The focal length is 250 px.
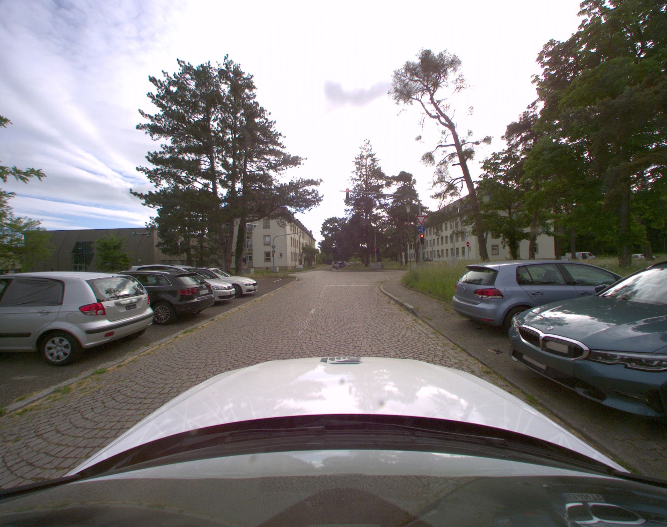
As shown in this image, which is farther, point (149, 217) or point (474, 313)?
point (149, 217)

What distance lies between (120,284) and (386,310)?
6715mm

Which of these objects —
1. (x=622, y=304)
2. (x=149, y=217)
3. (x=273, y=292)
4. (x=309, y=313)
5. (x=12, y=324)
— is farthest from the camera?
(x=149, y=217)

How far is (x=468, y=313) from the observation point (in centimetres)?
526

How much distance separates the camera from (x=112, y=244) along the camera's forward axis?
41.7 meters

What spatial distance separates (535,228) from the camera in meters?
22.4

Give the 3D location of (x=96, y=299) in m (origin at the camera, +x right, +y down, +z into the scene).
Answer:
(-4.06, 0.61, 4.37)

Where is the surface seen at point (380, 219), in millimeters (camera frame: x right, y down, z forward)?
(7969, -7369, 42135)

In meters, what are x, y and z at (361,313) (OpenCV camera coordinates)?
(0.84, 1.46, 7.37)

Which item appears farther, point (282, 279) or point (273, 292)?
point (282, 279)

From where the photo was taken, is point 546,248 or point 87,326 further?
point 546,248

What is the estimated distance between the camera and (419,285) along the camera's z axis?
38.2 ft

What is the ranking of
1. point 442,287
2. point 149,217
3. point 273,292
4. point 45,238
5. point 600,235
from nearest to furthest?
point 442,287
point 273,292
point 600,235
point 149,217
point 45,238

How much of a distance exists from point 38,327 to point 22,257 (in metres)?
44.2

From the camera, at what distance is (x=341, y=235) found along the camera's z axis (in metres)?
59.4

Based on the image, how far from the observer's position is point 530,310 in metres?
3.44

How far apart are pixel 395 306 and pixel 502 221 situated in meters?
25.6

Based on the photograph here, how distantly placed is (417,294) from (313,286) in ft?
24.8

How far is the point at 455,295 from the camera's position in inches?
239

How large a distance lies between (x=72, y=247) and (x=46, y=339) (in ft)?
234

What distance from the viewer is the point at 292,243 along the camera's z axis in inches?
2354

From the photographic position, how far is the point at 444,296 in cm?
871

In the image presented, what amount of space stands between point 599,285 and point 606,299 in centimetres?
91
